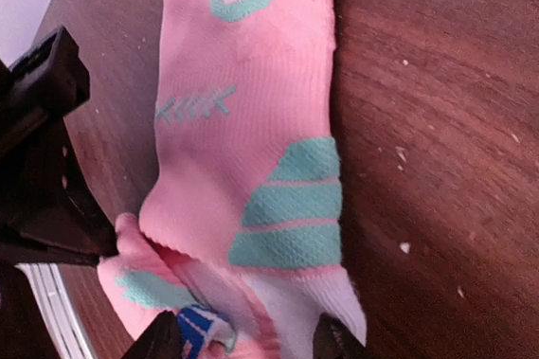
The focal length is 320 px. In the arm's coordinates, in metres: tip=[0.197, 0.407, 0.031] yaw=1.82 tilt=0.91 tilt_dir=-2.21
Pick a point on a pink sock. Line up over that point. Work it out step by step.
Pink sock: pixel (242, 205)
Spot straight below the gripper: (263, 321)
Gap right in the image ≈ -0.006 m
Gap up in the image ≈ 0.042 m
Image right, in the arm's axes = (cos(yaw), sin(yaw)) = (cos(1.82), sin(1.82)) = (-0.247, 0.969)
Image up, in the arm's axes = (-sin(yaw), cos(yaw)) = (-0.969, -0.247)
Move = gap right · image right + gap up · image up = -0.006 · (-0.247, 0.969) + 0.042 · (-0.969, -0.247) = (-0.039, -0.016) m
Target = tip + move = (0.197, 0.407) + (-0.039, -0.016) = (0.158, 0.391) m
Length of the move = √((-0.039)² + (-0.016)²) = 0.042 m
Already lined up (within 0.02 m)? 0.042 ≥ 0.02, so no
